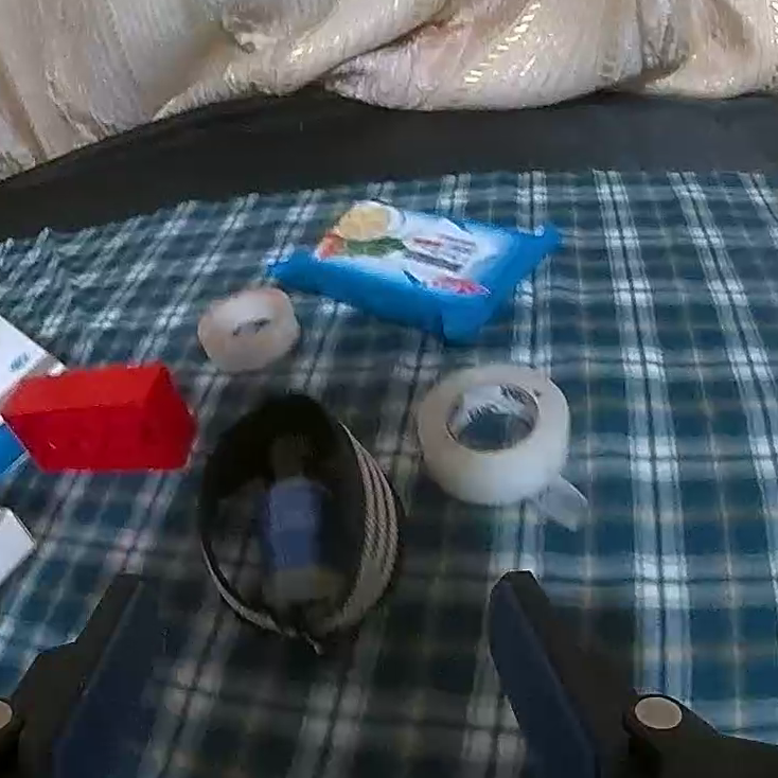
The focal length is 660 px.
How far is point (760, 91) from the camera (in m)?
0.313
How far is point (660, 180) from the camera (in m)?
0.269
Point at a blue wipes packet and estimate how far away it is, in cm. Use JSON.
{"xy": [438, 275], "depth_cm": 21.9}
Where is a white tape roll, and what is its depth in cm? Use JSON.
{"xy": [249, 332], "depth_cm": 24.4}
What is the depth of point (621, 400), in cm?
18.6
